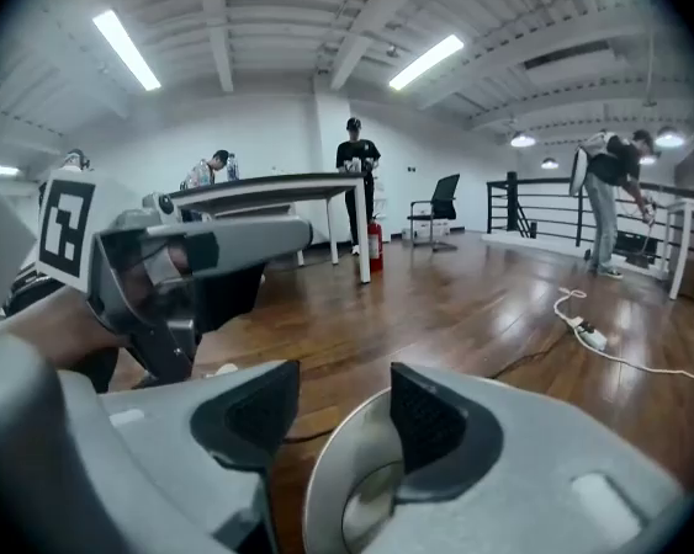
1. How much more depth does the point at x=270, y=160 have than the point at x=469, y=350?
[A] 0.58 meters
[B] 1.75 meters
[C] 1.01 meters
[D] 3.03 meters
[B] 1.75 meters
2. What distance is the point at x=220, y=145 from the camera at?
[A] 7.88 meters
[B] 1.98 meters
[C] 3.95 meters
[B] 1.98 meters
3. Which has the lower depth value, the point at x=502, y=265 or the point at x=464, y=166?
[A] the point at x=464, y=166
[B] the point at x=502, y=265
[B] the point at x=502, y=265
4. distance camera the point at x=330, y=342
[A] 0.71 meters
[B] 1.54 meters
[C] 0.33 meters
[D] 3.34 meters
[A] 0.71 meters
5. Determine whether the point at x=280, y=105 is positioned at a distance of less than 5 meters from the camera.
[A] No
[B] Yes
[B] Yes
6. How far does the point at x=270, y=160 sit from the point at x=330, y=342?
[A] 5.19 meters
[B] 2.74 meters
[B] 2.74 meters
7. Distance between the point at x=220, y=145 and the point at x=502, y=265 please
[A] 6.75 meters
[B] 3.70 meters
[B] 3.70 meters
